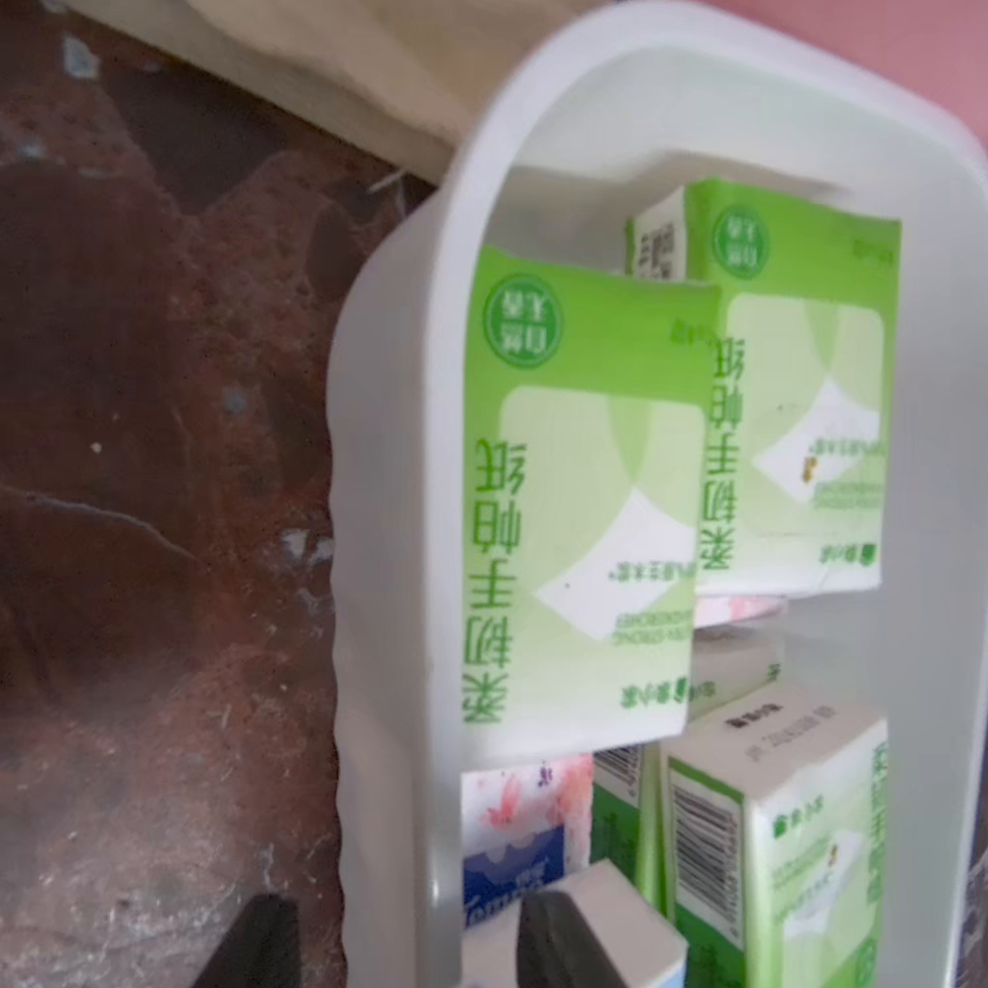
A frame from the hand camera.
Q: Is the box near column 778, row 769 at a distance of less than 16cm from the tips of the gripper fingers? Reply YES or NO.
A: YES.
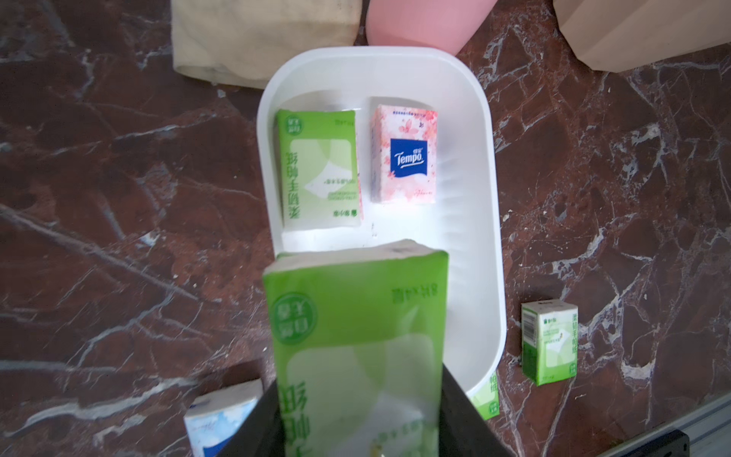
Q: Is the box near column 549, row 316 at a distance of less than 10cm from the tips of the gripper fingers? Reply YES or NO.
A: NO.
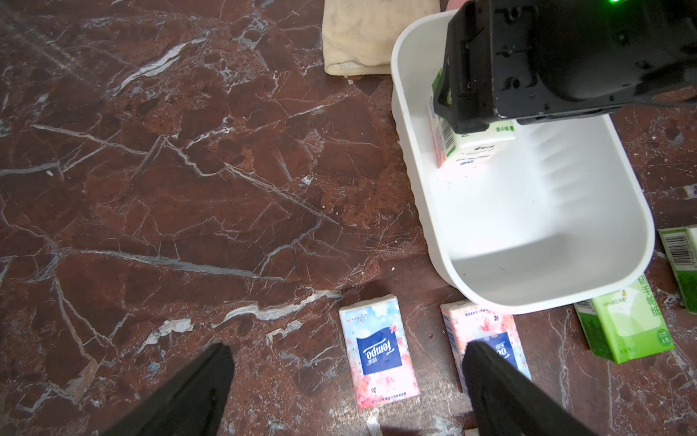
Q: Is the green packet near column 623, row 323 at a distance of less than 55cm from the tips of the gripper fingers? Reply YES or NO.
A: YES.
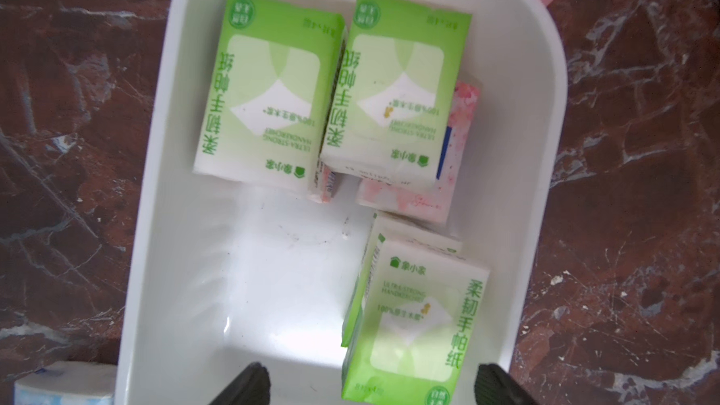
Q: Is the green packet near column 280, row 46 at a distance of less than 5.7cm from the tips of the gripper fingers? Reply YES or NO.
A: NO.
